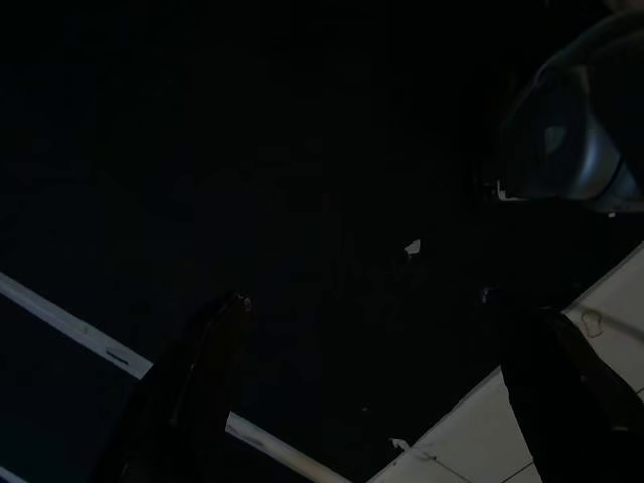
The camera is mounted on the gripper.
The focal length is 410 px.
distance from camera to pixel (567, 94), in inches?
around 9.3 inches
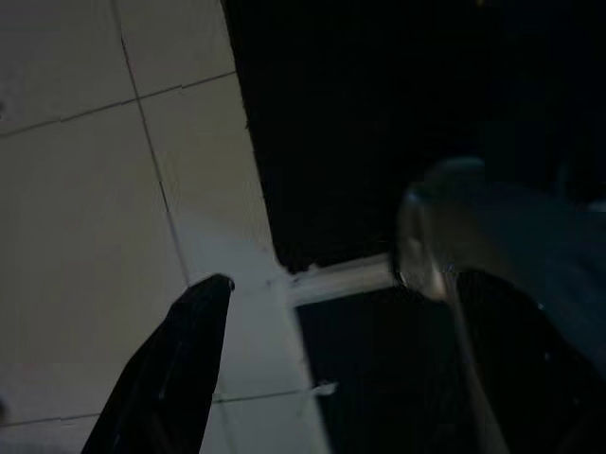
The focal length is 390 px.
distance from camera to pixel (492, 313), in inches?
around 3.5 inches
